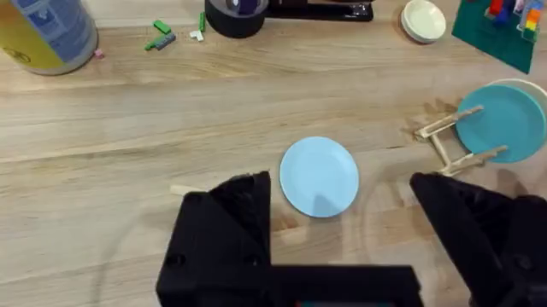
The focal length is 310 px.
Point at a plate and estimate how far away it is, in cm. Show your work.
Location: (318, 170)
Opposite edges: (319, 136), (319, 217)
Span in the image = 217 - 136 = 81 px
Physical span: about 11.4 cm
Distance = focal length * physical span / span in the image = 310 * 11.4 / 81 = 43.6 cm
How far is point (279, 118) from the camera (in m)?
0.46
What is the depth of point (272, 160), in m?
0.44
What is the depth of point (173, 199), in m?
0.40
